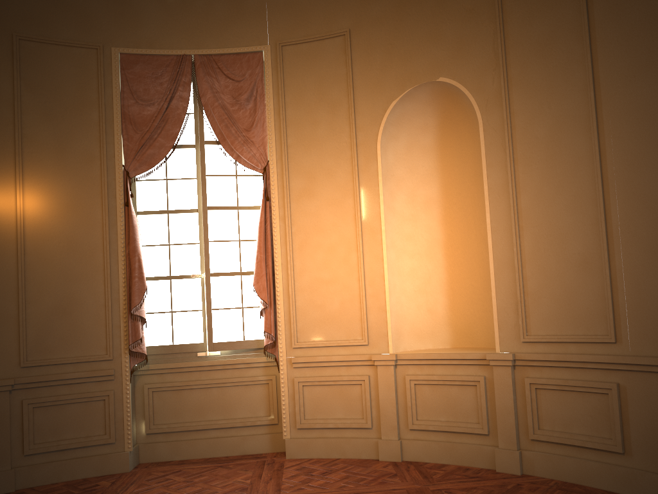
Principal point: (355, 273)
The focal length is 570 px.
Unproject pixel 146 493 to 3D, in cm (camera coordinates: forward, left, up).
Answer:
(428, 157, -165)

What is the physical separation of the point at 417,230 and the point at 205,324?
215 cm

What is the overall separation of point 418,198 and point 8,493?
163 inches

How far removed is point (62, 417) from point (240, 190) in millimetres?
2491

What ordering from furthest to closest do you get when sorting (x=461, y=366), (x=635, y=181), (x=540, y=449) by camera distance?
(x=461, y=366)
(x=540, y=449)
(x=635, y=181)

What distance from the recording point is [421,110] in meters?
5.07

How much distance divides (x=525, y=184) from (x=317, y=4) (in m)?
2.60

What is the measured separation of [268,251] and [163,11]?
2.45 m

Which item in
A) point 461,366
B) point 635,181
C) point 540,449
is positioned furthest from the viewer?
point 461,366

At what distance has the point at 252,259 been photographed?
5.38 metres

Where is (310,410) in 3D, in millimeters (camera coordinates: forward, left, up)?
(5055, 402, -1217)

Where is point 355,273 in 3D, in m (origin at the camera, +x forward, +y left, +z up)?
(5.00, 0.00, 0.00)

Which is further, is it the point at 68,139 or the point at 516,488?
the point at 68,139

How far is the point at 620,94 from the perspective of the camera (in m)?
3.67

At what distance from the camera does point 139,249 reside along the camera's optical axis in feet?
16.4

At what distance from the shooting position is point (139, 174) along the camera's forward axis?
515 centimetres

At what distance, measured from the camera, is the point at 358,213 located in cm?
499

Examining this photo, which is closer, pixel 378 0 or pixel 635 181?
pixel 635 181

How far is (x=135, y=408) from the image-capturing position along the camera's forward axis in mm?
5235

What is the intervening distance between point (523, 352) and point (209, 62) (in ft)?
12.5

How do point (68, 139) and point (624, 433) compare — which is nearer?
point (624, 433)

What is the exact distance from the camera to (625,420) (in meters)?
3.67

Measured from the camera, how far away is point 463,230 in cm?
504
